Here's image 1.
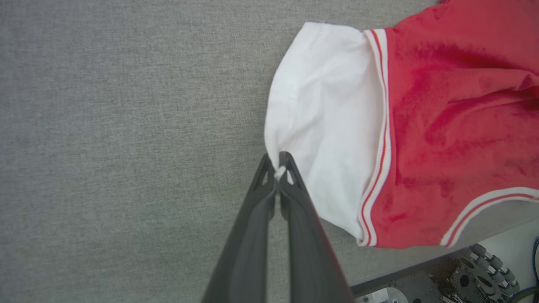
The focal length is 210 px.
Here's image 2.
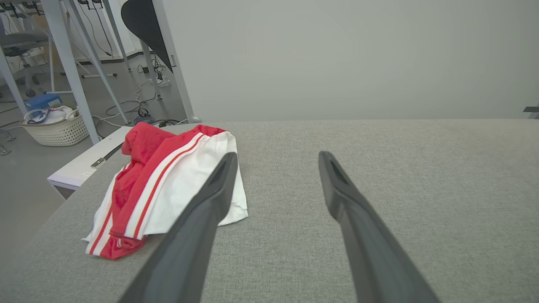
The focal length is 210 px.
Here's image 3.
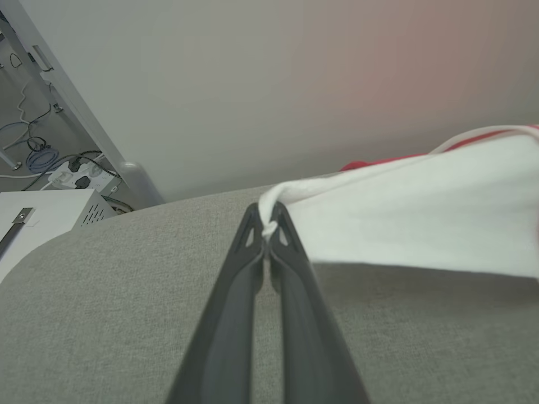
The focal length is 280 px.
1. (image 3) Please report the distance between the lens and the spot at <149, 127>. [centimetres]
42.2
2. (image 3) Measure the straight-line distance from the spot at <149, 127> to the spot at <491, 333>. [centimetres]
45.5
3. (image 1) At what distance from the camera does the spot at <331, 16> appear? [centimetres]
16.0
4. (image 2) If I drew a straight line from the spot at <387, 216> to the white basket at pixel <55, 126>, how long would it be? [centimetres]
142.5
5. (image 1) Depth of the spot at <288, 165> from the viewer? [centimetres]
9.4
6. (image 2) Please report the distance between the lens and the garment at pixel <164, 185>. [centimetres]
23.9
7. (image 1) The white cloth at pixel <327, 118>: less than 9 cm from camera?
No
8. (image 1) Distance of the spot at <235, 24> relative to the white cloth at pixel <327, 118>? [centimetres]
9.4
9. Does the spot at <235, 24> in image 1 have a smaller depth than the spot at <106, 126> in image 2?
Yes
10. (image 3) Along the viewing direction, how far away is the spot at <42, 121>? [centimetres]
109.3
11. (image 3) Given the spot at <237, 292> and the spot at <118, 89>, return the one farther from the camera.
spot at <118, 89>
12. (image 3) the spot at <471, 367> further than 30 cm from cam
No
